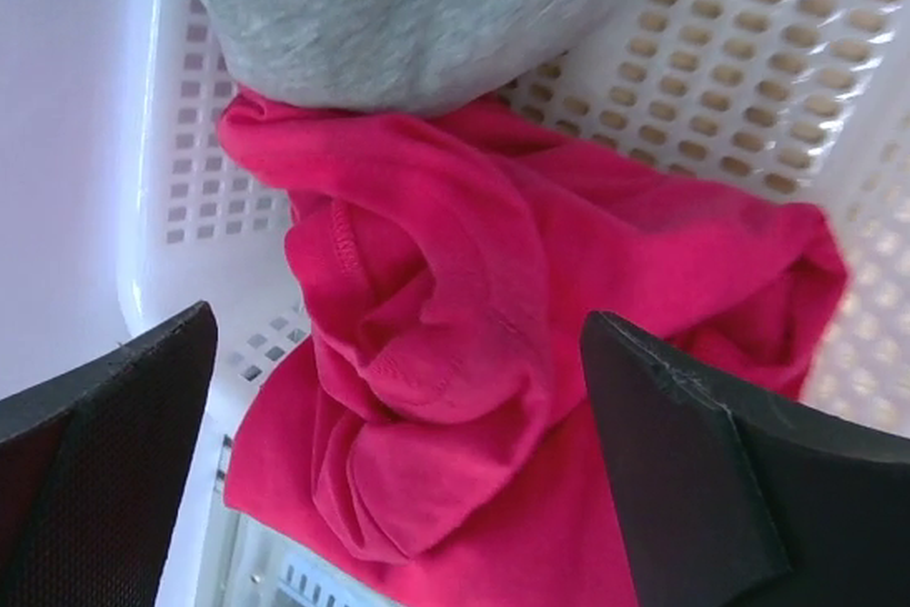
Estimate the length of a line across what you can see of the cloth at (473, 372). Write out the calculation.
Actual size ~ 16.4 cm
Opposite edges: (396, 599), (556, 134)
Size in the image = sqrt((556 - 396)**2 + (599 - 134)**2) = 492 px
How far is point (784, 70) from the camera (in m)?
0.218
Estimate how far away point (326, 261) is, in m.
0.218
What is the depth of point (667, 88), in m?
0.237
